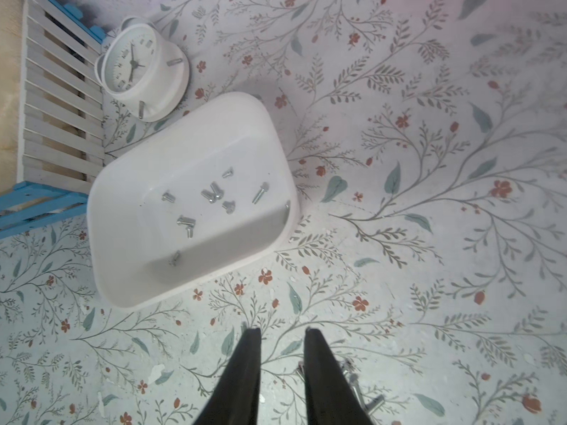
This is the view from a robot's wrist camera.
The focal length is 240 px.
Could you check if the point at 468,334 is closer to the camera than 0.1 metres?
no
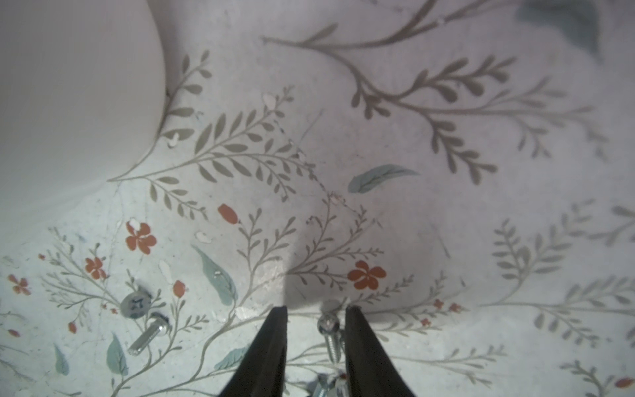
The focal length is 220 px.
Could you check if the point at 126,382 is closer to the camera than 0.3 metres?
yes
